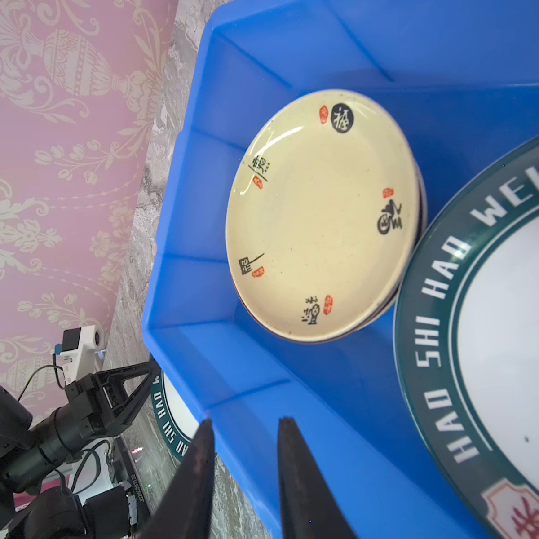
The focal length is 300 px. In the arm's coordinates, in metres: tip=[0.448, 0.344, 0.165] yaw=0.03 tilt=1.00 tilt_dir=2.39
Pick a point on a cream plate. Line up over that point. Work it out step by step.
Cream plate: pixel (320, 214)
Going straight down, the gripper lands at: (241, 435)
Gap right in the picture: about -0.040 m (measured in the arm's xy plane; from this camera angle, the point appears right of the landing spot)
Gap up in the picture: about 0.099 m
Picture right, in the arm's axes = (cos(yaw), sin(yaw)) = (cos(0.03), sin(0.03)) = (1.000, 0.030)
Picture up, in the arm's axes = (-sin(yaw), cos(yaw)) = (-0.030, 1.000)
Move = gap right * picture right + gap up * picture up = -0.040 * (1.000, 0.030) + 0.099 * (-0.030, 1.000) = (-0.043, 0.098) m
Goal = tip + move = (0.448, 0.344) + (-0.043, 0.098) = (0.405, 0.442) m
Distance to move = sqrt((-0.043)^2 + 0.098^2) = 0.107 m
Lined up to begin with (within 0.02 m)? 0.107 >= 0.02, so no
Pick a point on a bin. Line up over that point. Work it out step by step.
Bin: pixel (277, 56)
Going straight down, the gripper lands at: (241, 435)
Gap right in the picture: about -0.050 m (measured in the arm's xy plane; from this camera angle, the point appears right of the landing spot)
Gap up in the picture: about 0.206 m
Picture right, in the arm's axes = (cos(yaw), sin(yaw)) = (cos(0.03), sin(0.03)) = (1.000, 0.030)
Picture up, in the arm's axes = (-sin(yaw), cos(yaw)) = (-0.030, 1.000)
Move = gap right * picture right + gap up * picture up = -0.050 * (1.000, 0.030) + 0.206 * (-0.030, 1.000) = (-0.056, 0.204) m
Goal = tip + move = (0.448, 0.344) + (-0.056, 0.204) = (0.392, 0.548) m
Distance to move = sqrt((-0.056)^2 + 0.204^2) = 0.212 m
Lined up to begin with (within 0.02 m)? 0.212 >= 0.02, so no
